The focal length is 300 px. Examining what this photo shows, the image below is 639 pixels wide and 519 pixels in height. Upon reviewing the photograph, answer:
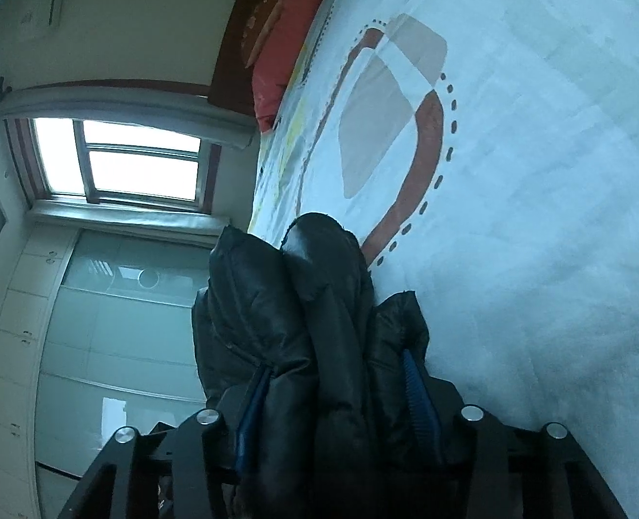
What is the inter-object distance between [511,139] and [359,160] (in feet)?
0.408

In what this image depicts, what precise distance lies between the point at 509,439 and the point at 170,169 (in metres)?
2.365

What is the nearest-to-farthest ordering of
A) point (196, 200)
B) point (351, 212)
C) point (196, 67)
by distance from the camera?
point (351, 212) → point (196, 67) → point (196, 200)

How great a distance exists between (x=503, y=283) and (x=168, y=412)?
6.911 ft

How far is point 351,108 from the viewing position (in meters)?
0.228

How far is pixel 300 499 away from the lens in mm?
62

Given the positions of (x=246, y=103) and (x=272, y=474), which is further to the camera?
(x=246, y=103)

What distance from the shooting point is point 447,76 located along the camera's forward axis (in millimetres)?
111

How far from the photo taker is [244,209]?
2.184 meters

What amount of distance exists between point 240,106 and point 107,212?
4.708 feet

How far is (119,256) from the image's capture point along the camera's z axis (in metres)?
2.089

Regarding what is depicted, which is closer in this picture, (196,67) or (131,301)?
(196,67)

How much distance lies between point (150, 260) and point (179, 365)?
91.6 cm

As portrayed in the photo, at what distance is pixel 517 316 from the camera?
0.070 metres

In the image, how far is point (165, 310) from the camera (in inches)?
79.02

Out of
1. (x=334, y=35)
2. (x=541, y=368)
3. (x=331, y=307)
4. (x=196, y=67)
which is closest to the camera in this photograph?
(x=541, y=368)

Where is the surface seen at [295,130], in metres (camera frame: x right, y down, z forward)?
(-0.046, -0.230, 0.496)

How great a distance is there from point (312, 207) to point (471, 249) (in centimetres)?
20.7

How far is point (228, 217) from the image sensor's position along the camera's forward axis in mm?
2235

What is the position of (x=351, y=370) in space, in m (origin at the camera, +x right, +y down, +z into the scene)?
(0.010, 0.036, 0.091)

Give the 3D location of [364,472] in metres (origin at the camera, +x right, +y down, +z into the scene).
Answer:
(0.012, 0.062, 0.070)

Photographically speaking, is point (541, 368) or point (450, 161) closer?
point (541, 368)

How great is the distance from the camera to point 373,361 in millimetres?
99
